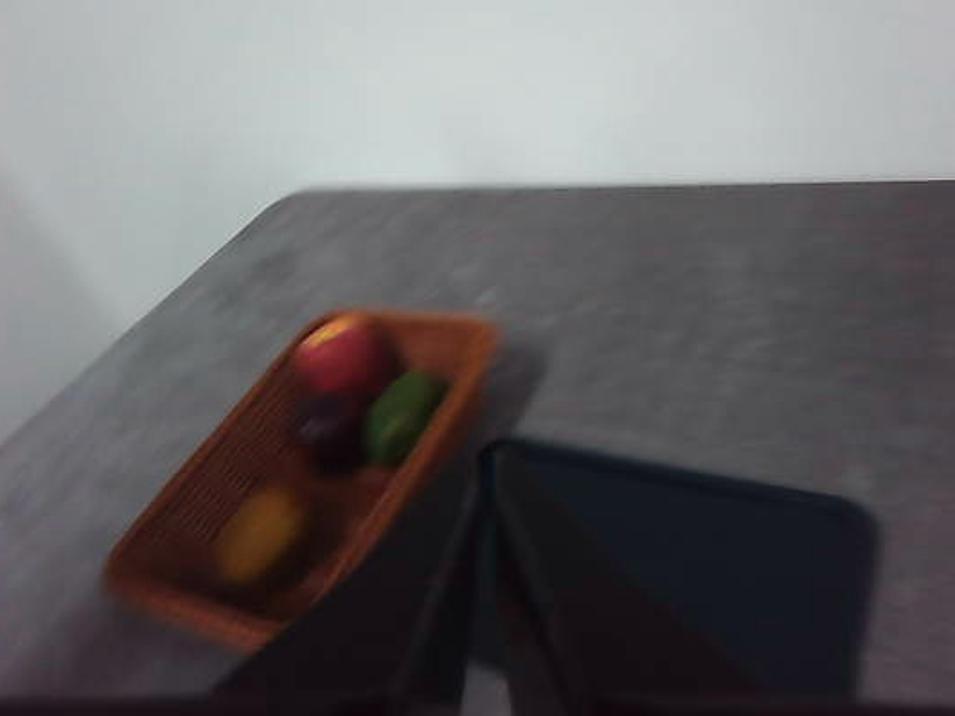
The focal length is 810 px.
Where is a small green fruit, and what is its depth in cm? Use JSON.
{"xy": [400, 418], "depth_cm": 58.3}
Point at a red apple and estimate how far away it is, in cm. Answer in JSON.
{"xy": [344, 357], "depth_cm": 63.9}
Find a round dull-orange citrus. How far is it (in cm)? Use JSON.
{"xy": [261, 531], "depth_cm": 53.9}
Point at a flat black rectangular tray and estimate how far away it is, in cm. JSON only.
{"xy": [702, 558], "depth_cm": 48.9}
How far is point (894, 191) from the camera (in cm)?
72.3
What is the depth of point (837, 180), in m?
0.761
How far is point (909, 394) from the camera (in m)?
0.545
